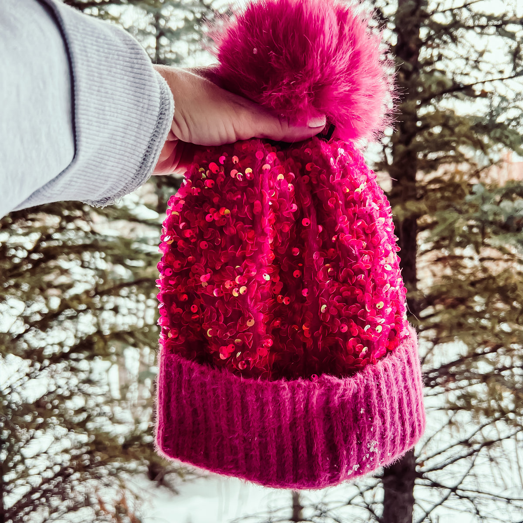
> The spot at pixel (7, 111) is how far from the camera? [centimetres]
42.6
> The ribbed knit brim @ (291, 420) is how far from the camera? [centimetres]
51.6
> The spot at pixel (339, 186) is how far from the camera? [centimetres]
53.5
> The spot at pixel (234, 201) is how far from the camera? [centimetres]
52.7
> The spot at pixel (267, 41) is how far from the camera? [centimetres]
52.6
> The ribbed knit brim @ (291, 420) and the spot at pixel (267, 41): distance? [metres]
0.301
